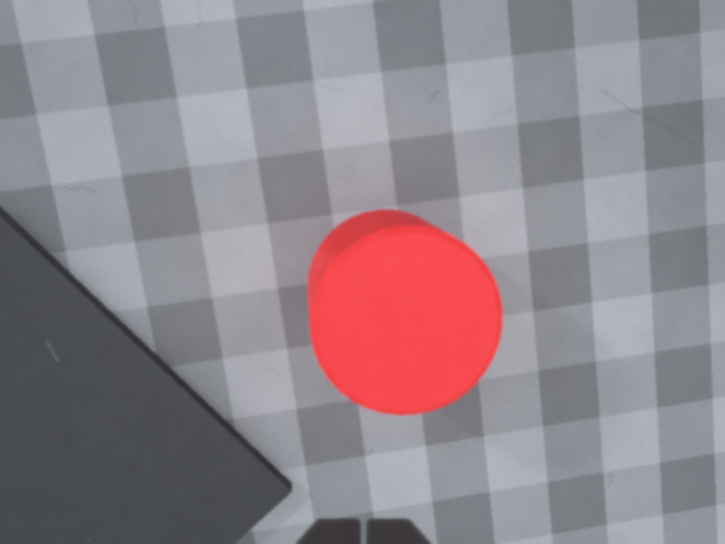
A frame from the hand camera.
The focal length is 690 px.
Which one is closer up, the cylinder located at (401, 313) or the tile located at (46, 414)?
the cylinder
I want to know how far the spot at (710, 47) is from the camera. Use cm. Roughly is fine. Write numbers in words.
seventeen centimetres
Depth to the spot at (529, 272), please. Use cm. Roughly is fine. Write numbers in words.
eighteen centimetres
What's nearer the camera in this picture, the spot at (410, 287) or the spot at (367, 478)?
the spot at (410, 287)
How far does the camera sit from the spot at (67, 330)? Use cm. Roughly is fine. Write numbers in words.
sixteen centimetres
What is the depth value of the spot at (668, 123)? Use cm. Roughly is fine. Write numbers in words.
seventeen centimetres
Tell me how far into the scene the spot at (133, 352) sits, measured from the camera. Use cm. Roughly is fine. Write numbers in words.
seventeen centimetres
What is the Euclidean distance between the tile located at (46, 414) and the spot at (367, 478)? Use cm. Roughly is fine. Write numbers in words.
eight centimetres
